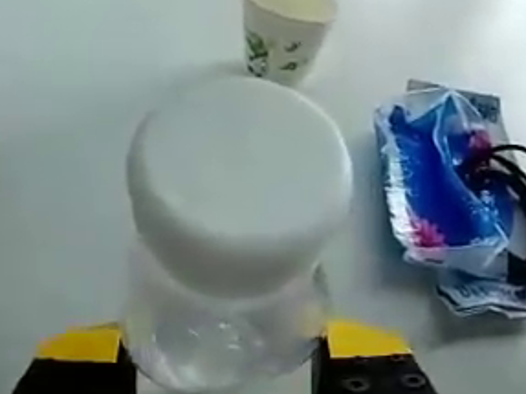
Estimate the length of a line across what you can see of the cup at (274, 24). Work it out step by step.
Real size ≈ 6.2 cm
Endpoints: (244, 10), (322, 46)
Size in pixels = √((322 − 244)² + (46 − 10)²) = 86 px
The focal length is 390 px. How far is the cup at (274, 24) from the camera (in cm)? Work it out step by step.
Depth = focal length × real size ÷ size in pixels = 390 × 6.2 ÷ 86 = 28.1 cm
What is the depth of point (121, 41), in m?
0.34
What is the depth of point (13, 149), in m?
0.26
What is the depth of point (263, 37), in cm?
26.9
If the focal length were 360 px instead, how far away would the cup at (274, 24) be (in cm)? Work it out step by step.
Depth = focal length × real size ÷ size in pixels = 360 × 6.2 ÷ 86 = 26.0 cm
